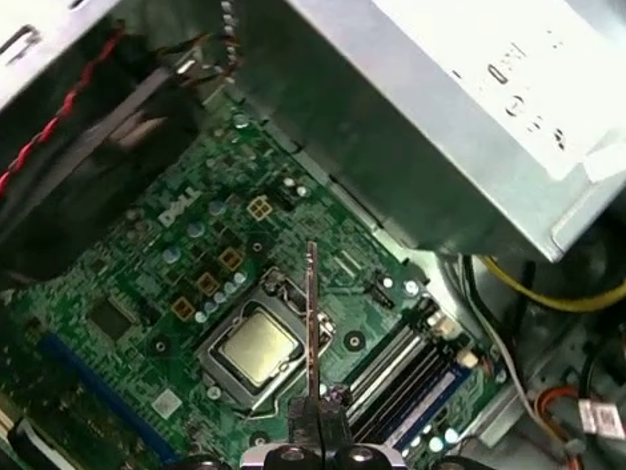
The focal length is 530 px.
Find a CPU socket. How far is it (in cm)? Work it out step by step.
Pixel: (253, 352)
Opposite edges: (221, 388), (294, 311)
Span in the image = sqrt((294 - 221)^2 + (388 - 311)^2) = 106 px
Actual span ≈ 5.7 cm
Depth = focal length * actual span / span in the image = 530 * 5.7 / 106 = 28.5 cm
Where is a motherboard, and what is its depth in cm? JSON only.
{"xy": [117, 368], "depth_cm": 28.4}
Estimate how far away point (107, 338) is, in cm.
28.5
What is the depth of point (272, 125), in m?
0.303
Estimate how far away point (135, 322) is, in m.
0.286
